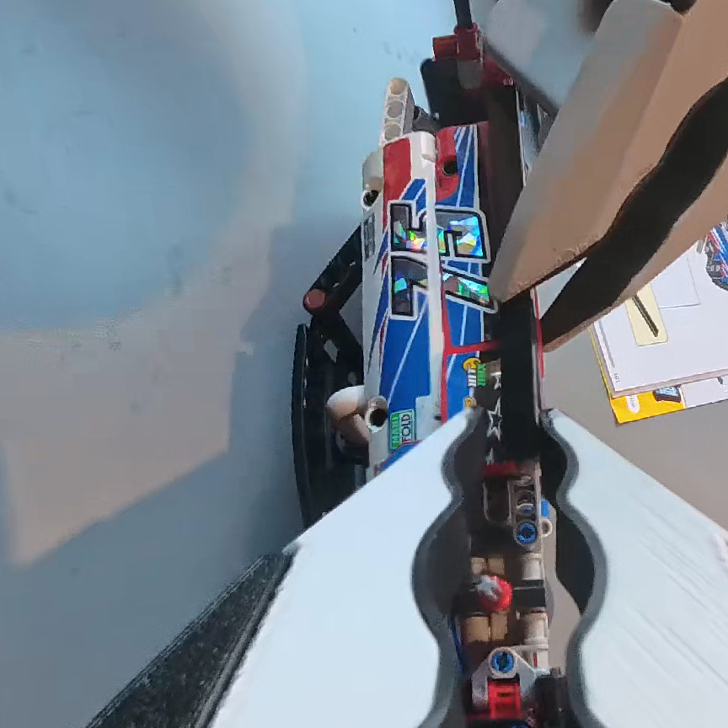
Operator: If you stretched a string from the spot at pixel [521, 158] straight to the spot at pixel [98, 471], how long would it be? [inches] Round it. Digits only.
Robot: 6
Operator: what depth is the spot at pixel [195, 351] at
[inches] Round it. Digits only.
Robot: 10
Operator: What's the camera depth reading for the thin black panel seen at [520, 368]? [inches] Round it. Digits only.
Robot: 6
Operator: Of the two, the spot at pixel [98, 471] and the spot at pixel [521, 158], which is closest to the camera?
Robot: spot at pixel [521, 158]
